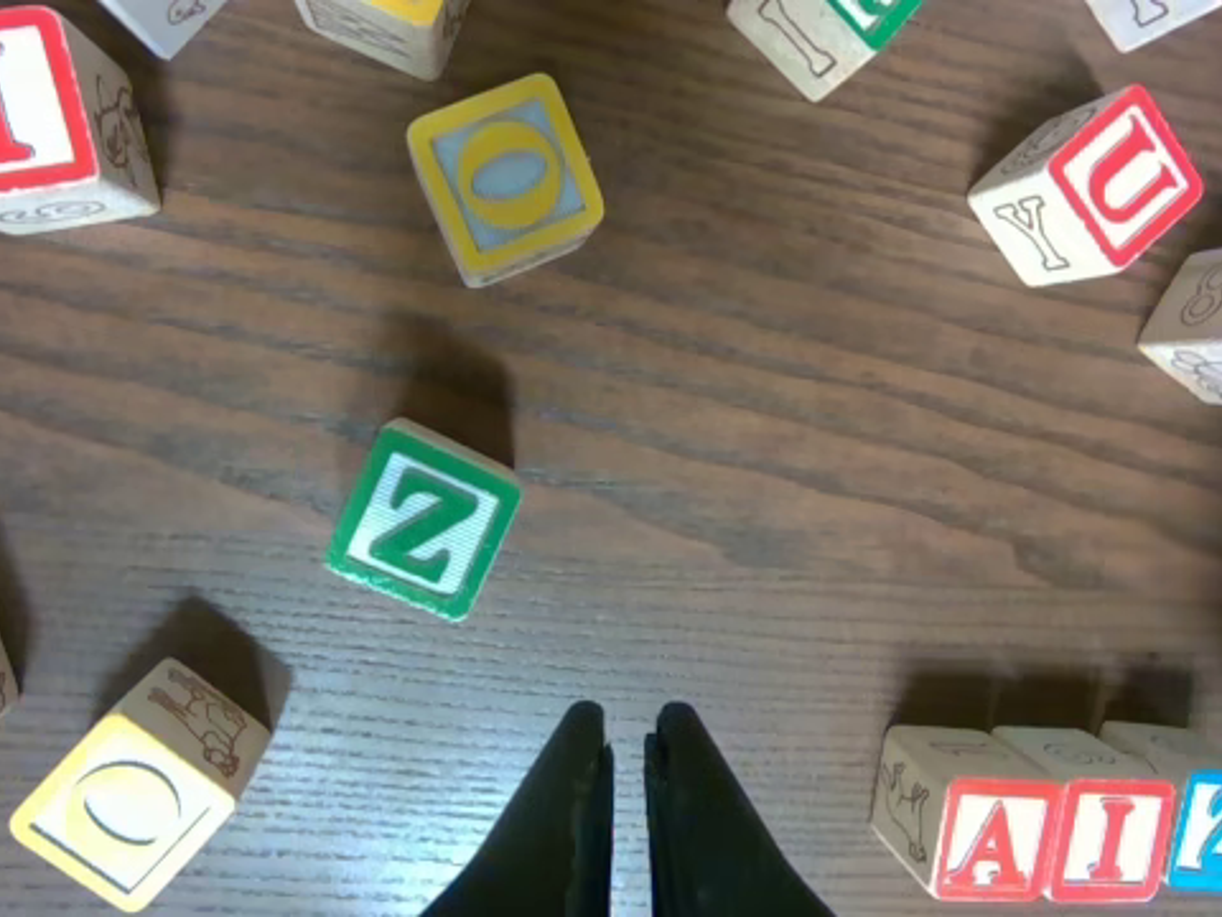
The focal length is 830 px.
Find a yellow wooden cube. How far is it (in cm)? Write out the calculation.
Location: (500, 161)
Edge pixels: (433, 208), (582, 150)
Size in pixels = √((582 - 433)² + (208 - 150)²) = 160 px
Physical size ≈ 3.0 cm
Depth = focal length · physical size / size in pixels = 830 · 3.0 / 160 = 15.6 cm
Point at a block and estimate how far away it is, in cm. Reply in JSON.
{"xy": [8, 98], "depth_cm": 13.9}
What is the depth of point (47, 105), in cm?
14.0
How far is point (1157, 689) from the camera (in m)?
0.230
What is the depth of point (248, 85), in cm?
17.3
